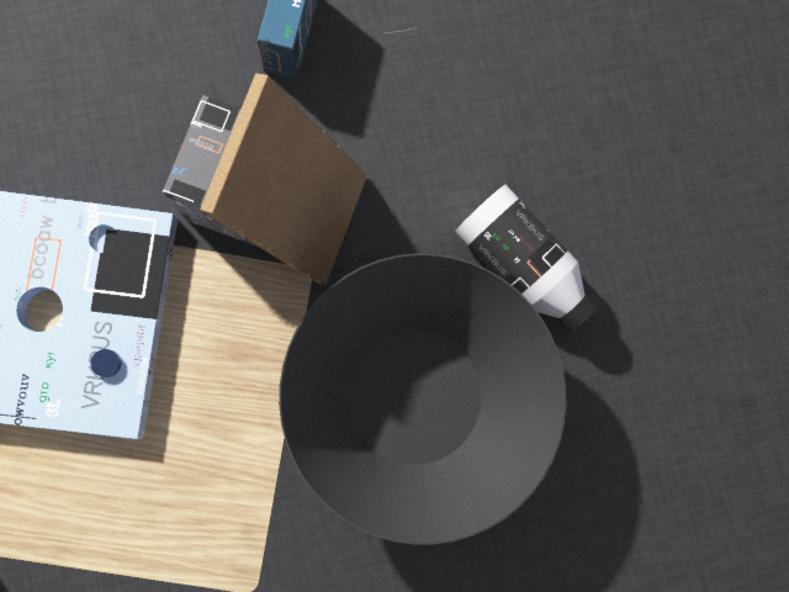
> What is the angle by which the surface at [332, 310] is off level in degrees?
57 degrees
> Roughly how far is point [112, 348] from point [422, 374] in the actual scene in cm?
23.4 centimetres
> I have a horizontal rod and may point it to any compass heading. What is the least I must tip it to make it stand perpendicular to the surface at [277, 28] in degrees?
90 degrees
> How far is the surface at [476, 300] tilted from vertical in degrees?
34 degrees
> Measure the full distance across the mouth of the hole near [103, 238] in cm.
2.2 centimetres
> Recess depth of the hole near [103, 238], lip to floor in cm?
0.6 centimetres
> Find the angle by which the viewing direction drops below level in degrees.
82 degrees
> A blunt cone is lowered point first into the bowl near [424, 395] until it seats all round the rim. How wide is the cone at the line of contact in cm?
19.7 centimetres
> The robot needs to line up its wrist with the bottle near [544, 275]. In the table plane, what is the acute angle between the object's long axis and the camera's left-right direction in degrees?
47 degrees
